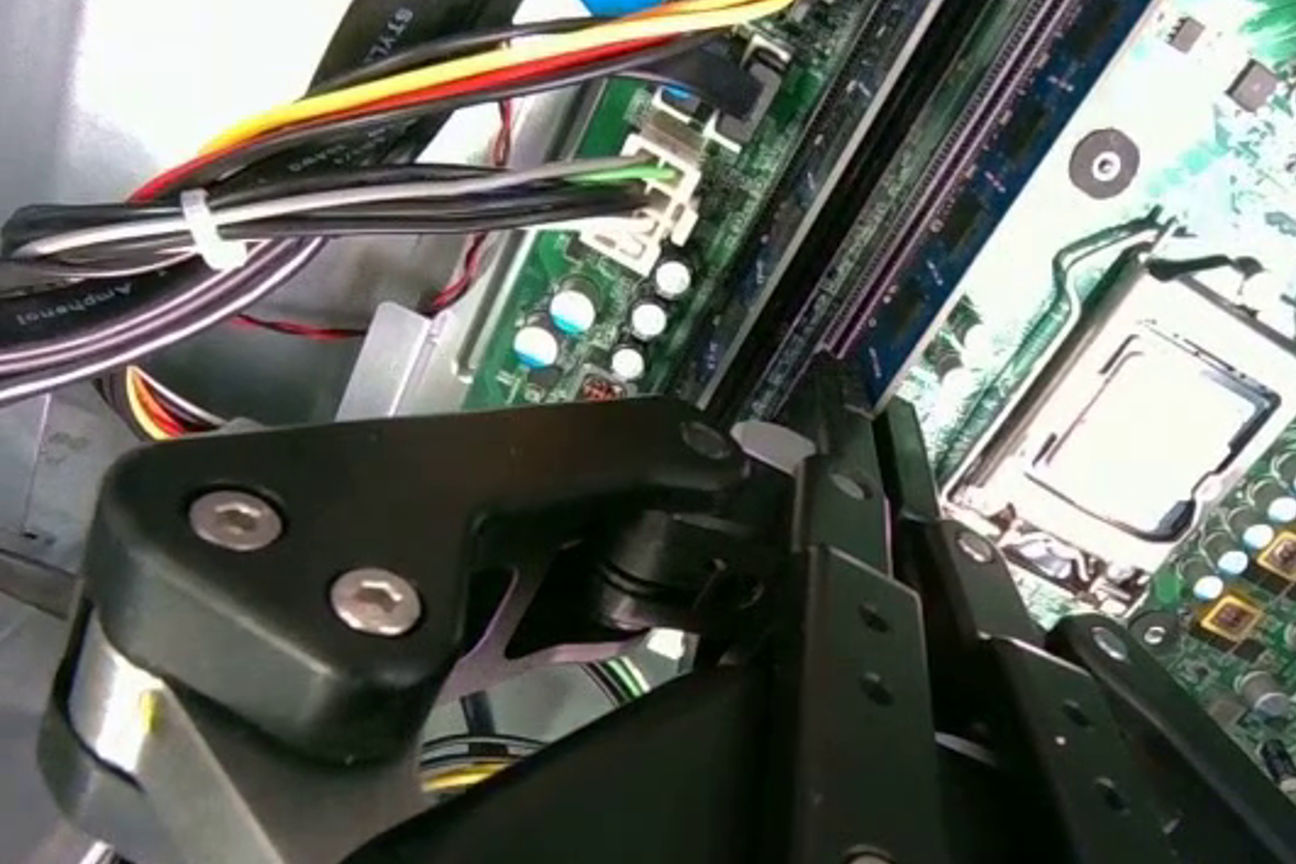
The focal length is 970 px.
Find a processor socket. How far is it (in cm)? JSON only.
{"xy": [1172, 389], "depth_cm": 18.2}
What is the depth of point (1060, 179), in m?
0.166
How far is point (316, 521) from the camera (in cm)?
7.6
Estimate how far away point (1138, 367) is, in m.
0.180
